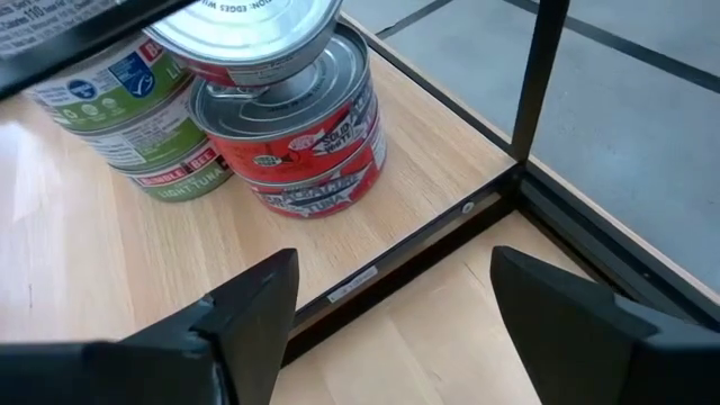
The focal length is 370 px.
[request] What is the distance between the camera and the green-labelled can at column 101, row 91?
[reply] Seen from the camera, the green-labelled can at column 101, row 91 lies at a depth of 16.3 centimetres.
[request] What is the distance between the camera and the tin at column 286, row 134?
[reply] Seen from the camera, the tin at column 286, row 134 lies at a depth of 15.4 centimetres.
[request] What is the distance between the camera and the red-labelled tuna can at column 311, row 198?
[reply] Seen from the camera, the red-labelled tuna can at column 311, row 198 lies at a depth of 18.6 centimetres.
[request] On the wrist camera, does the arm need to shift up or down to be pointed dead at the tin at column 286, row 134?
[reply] In this camera frame, the fingers aim at the tin at column 286, row 134 once they move up.
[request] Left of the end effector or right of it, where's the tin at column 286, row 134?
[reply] To reach the tin at column 286, row 134, the hand has to go left.
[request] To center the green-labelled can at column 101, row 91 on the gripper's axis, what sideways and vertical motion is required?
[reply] Depth aside, aligning with the green-labelled can at column 101, row 91 needs a move of 12.6 centimetres to the left and 4.6 centimetres up.
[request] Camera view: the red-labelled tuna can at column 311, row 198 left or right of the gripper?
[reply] The lateral correction needed for the red-labelled tuna can at column 311, row 198 is to the left.
